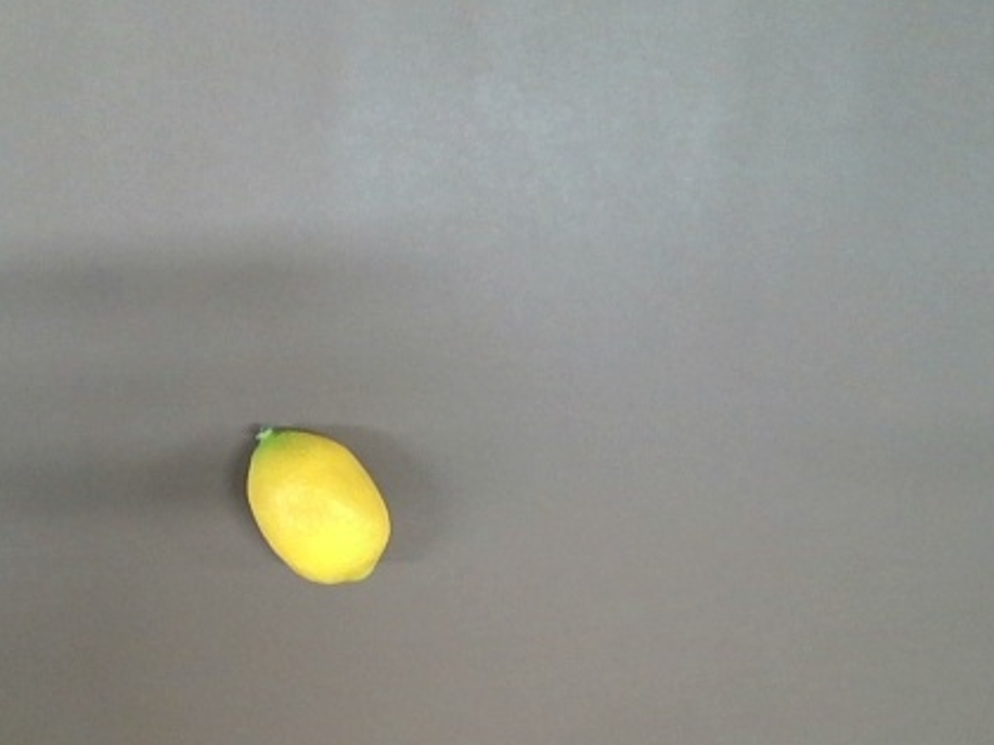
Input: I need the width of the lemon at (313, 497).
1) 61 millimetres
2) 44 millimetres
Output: 1
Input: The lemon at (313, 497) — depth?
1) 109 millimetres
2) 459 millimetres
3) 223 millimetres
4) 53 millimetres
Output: 2
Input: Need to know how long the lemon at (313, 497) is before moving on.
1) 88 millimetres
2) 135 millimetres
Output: 1
